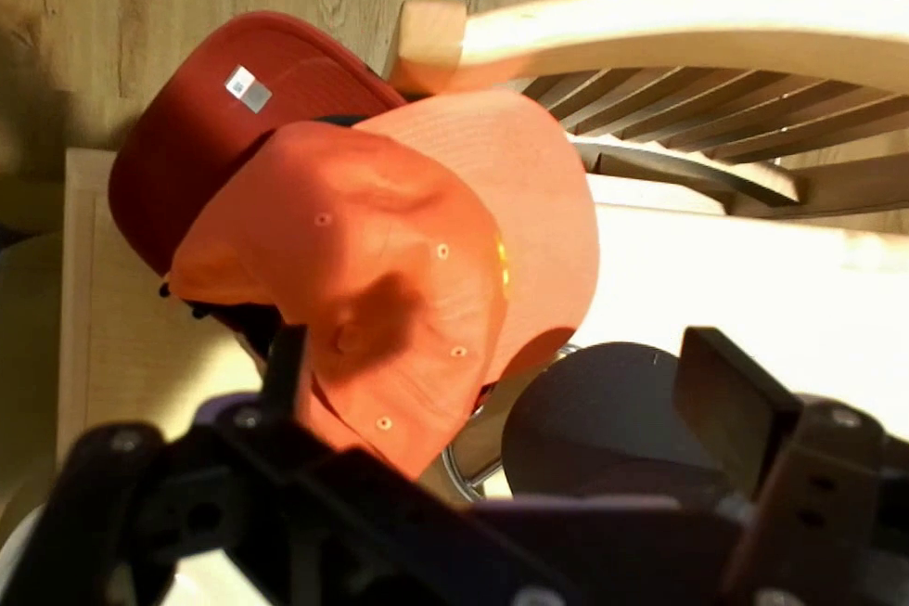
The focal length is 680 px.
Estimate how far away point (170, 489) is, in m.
0.108
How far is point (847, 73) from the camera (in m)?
0.390
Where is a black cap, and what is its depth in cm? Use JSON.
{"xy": [599, 402], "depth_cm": 36.1}
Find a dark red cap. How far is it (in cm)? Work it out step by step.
Position in the image: (229, 132)
Endpoints: (110, 208), (340, 45)
Size in the image = √((340 - 110)² + (208 - 45)²) = 282 px
Physical size ≈ 17.0 cm
Distance = focal length · physical size / size in the image = 680 · 17.0 / 282 = 41.0 cm
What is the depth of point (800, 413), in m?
0.119
